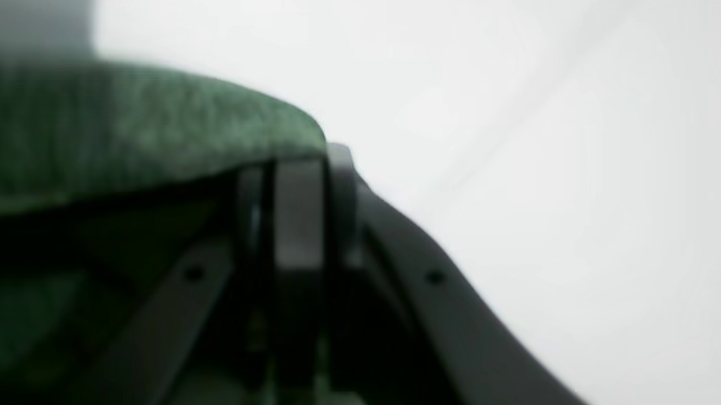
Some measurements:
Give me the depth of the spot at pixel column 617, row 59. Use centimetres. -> 14.1
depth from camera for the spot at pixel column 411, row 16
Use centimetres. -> 11.7
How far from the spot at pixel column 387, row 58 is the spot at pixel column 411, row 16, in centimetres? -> 0.9
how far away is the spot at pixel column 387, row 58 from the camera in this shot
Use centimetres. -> 11.8
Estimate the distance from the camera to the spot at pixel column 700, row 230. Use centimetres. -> 18.0
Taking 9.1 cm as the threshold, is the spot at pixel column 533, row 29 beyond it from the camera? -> yes
